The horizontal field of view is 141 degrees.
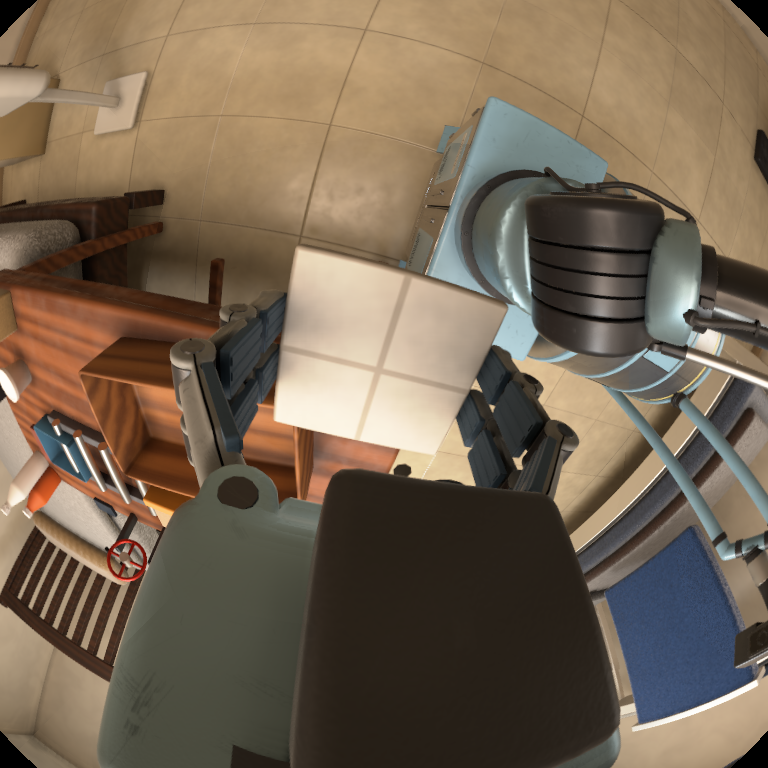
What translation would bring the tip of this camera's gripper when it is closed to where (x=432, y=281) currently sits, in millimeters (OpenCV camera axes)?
(23, -37, -21)

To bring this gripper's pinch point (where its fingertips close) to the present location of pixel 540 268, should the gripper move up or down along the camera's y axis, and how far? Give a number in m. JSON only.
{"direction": "up", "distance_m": 0.091}

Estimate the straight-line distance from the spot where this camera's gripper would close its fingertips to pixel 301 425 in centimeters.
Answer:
5.9

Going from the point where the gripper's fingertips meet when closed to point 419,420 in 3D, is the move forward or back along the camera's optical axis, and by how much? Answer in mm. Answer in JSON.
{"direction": "forward", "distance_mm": 20}

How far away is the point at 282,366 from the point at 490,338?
10.3cm

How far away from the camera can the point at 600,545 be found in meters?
1.420

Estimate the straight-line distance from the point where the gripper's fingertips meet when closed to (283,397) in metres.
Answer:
0.055

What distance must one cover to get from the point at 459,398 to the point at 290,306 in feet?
0.317

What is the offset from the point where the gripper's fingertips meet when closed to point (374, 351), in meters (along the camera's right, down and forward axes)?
(-0.002, -0.008, -0.003)

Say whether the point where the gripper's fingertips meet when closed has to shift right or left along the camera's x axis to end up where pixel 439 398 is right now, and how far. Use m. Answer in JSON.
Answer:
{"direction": "right", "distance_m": 0.031}

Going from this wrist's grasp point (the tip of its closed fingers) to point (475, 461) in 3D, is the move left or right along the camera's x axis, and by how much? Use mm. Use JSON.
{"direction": "right", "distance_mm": 45}

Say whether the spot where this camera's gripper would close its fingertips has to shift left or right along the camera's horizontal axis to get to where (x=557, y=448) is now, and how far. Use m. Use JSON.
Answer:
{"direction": "right", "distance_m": 0.059}

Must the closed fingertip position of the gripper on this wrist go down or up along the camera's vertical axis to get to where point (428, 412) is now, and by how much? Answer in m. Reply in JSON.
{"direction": "down", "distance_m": 0.023}

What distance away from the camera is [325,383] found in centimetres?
15.7

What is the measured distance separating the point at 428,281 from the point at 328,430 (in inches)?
3.87

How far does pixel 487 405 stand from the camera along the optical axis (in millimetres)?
157

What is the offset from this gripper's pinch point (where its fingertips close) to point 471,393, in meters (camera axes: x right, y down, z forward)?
(0.049, 0.013, 0.012)

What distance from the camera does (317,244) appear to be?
38.17 inches

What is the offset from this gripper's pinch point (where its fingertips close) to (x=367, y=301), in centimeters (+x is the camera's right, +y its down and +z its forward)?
(-0.5, -2.9, -1.6)

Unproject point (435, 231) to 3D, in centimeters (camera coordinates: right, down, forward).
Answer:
(8.4, -25.0, 46.5)
